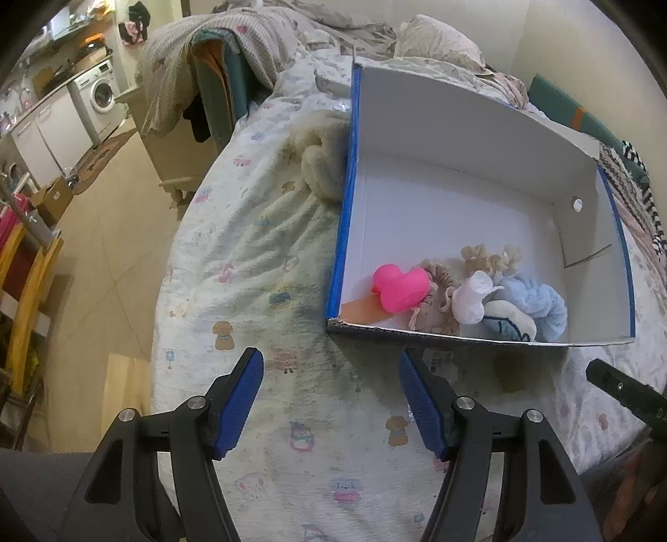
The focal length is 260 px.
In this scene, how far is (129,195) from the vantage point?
102.5 centimetres

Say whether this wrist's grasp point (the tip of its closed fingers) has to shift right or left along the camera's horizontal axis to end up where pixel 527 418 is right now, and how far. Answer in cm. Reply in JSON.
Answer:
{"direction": "right", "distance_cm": 6.6}

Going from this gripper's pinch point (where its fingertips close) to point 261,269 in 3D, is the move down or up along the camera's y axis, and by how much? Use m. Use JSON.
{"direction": "up", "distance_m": 0.049}

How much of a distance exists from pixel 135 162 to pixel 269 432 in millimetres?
1824

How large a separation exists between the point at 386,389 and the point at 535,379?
0.605 feet

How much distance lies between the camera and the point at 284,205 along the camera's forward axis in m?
0.296

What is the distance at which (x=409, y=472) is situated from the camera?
0.167m

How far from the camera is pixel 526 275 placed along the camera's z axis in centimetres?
25.2

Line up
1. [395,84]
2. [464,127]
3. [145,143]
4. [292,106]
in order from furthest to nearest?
1. [145,143]
2. [292,106]
3. [464,127]
4. [395,84]

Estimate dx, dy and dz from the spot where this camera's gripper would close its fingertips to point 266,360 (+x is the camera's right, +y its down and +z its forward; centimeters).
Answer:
(-5.6, 3.2, 8.2)

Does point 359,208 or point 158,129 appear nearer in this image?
point 359,208

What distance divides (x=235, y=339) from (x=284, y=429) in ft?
0.297

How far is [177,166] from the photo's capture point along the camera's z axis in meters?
0.752

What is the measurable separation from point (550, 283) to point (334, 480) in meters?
0.343

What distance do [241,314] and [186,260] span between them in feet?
0.340

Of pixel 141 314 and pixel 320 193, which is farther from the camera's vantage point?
pixel 141 314

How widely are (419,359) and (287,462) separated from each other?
0.149 metres

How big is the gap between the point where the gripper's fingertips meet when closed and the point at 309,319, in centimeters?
10.2

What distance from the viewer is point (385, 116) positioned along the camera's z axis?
0.227m

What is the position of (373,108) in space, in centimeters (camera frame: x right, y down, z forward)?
(4.4, -18.2, 22.0)

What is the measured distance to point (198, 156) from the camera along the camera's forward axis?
71.0 cm

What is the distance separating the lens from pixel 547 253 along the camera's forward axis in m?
0.260

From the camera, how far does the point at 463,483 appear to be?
0.137ft

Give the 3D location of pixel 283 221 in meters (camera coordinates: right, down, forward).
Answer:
(-0.055, -0.071, 0.287)

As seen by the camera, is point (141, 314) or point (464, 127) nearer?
point (464, 127)

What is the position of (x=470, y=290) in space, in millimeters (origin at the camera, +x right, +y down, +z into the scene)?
(110, 5, 182)

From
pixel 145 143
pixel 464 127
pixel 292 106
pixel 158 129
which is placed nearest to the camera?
pixel 464 127
